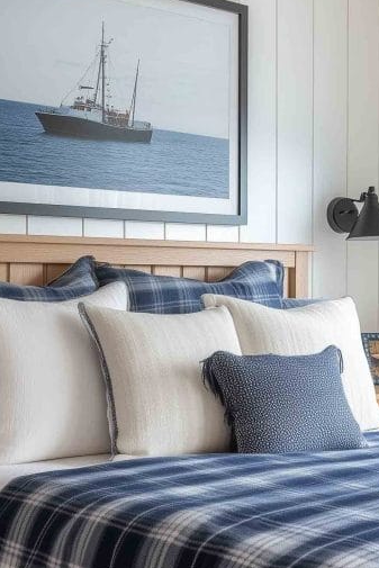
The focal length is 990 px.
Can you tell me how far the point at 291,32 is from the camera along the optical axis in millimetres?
3731

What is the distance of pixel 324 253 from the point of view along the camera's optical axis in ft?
12.6

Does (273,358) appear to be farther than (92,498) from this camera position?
Yes

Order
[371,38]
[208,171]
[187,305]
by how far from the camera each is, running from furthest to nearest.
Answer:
[371,38] > [208,171] > [187,305]

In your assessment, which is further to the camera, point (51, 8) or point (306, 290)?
point (306, 290)

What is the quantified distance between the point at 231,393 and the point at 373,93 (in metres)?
2.09

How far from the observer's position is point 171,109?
3.29 meters

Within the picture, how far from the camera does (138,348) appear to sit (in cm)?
234

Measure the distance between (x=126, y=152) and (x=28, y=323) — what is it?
979mm

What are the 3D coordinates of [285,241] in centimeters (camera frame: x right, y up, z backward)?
(35, 15, -367)

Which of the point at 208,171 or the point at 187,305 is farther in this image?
the point at 208,171

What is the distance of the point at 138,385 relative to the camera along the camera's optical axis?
7.58ft

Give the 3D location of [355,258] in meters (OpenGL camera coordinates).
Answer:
(0.65, 0.10, -3.96)

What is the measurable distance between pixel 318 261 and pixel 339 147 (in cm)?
45

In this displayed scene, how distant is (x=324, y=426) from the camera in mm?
2314

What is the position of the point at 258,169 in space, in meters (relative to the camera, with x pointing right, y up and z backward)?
(0.24, 0.41, -3.59)

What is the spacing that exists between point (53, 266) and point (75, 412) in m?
0.70

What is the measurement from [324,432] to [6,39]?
1.46 m

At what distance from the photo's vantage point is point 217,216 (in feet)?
11.2

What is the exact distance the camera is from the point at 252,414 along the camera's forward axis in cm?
227

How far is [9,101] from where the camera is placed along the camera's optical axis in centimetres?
288

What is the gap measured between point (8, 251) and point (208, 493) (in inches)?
49.8

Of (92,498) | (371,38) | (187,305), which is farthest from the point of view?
(371,38)
